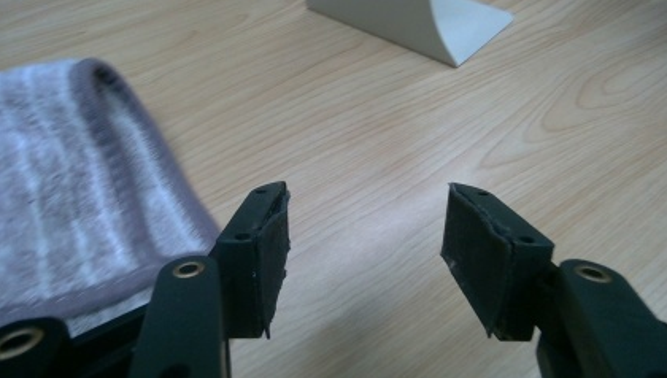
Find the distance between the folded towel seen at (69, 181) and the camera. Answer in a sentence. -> The camera is separated from the folded towel seen at (69, 181) by 142mm.
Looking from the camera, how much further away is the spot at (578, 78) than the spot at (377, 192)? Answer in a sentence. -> Along the viewing axis, the spot at (578, 78) lies beyond the spot at (377, 192) by 41mm.
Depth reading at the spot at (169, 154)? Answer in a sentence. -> The spot at (169, 154) lies at roughly 174mm from the camera.
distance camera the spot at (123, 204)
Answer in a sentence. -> Along the camera's viewing axis, the spot at (123, 204) is 151mm out.
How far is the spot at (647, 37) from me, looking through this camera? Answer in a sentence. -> From where the picture was taken, the spot at (647, 37) is about 225mm away.
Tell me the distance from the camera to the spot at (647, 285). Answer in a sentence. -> In this image, the depth of the spot at (647, 285) is roughly 129mm.
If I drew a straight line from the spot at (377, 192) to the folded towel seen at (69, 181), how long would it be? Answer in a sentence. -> The distance separating the spot at (377, 192) and the folded towel seen at (69, 181) is roughly 132mm.
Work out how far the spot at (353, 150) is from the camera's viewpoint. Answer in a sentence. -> The spot at (353, 150) is at a depth of 180mm.
